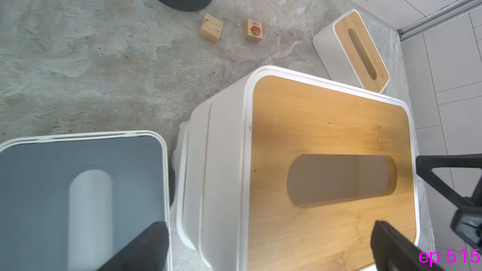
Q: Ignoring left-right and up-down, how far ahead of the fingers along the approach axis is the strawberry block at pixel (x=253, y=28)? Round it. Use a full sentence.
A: Along the gripper's pointing direction, the strawberry block at pixel (x=253, y=28) lies ahead of the fingertips by 32 centimetres.
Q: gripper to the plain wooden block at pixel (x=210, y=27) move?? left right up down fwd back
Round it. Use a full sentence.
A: To bring the fingertips to the plain wooden block at pixel (x=210, y=27), the gripper must move 9 centimetres left, 4 centimetres up and 28 centimetres forward.
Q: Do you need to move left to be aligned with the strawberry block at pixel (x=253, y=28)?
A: yes
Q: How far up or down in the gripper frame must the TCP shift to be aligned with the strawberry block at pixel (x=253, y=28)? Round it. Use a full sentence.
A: The up/down move of the end effector in its own frame that lines it up with the strawberry block at pixel (x=253, y=28) is 3 centimetres up.
